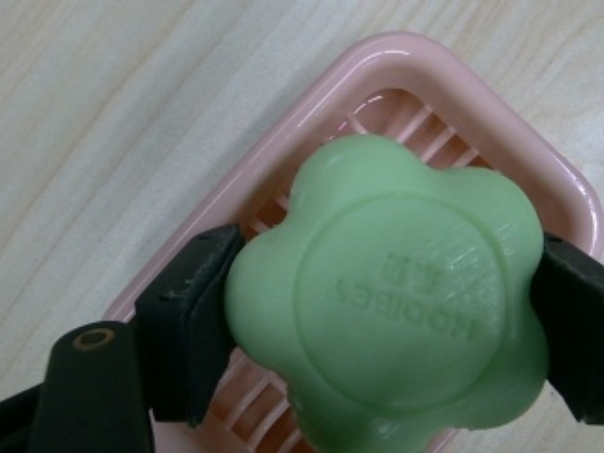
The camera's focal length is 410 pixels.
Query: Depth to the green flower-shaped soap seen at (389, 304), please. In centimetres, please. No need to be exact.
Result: 7 cm
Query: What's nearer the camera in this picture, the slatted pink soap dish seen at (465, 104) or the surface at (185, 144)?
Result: the slatted pink soap dish seen at (465, 104)
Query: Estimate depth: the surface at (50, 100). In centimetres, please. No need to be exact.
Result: 14 cm
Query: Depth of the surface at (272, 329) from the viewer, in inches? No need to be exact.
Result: 3 in
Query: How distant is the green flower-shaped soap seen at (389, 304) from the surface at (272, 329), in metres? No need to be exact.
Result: 0.02 m
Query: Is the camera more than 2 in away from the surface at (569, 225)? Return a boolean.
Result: true
